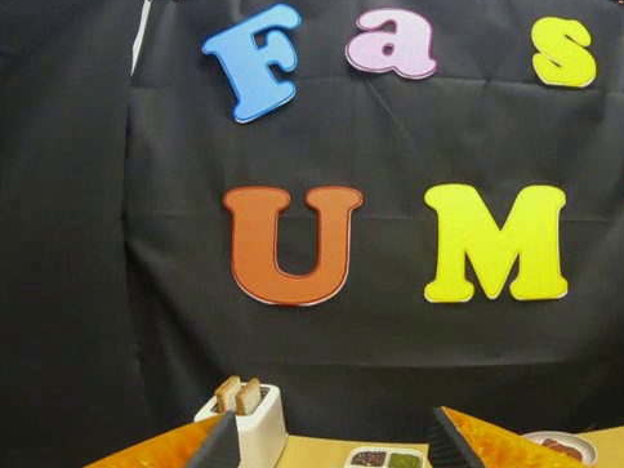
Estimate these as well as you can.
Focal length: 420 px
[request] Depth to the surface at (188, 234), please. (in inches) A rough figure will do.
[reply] roughly 36 inches
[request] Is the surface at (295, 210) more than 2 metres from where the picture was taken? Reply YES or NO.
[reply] NO
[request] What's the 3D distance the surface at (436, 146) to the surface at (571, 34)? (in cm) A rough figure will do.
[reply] roughly 53 centimetres
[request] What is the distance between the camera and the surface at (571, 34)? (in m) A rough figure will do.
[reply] roughly 0.78 metres
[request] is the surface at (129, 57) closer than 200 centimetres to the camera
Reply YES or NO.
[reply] YES
